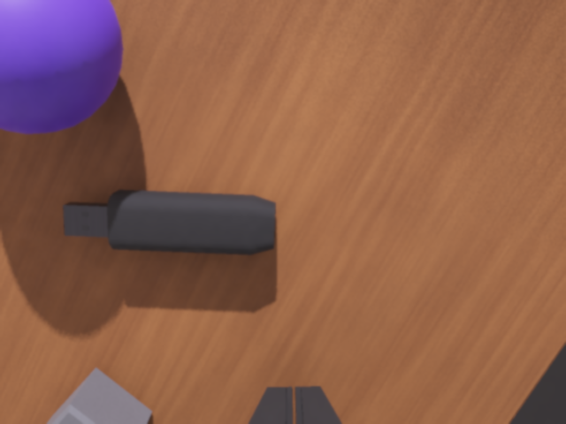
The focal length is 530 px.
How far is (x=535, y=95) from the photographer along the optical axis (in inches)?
5.33

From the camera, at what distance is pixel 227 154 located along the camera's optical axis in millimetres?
140

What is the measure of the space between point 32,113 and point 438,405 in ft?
0.43

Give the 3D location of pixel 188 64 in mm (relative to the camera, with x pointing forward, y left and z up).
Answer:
(135, 24, 38)

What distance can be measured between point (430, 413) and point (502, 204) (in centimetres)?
6.5

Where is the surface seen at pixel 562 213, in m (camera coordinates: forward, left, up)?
(0.142, -0.075, 0.000)

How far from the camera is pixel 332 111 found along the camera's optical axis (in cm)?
13.7

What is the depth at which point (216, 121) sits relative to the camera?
13.8 centimetres

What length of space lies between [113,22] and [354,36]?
5.8cm

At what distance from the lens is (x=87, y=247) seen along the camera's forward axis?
14.6 cm

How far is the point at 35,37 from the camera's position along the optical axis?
0.10 metres

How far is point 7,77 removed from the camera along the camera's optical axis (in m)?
0.10

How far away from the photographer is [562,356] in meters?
0.95

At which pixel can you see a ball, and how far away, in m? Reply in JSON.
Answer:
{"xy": [56, 62], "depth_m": 0.101}

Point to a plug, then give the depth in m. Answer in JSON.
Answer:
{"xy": [177, 222], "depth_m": 0.131}
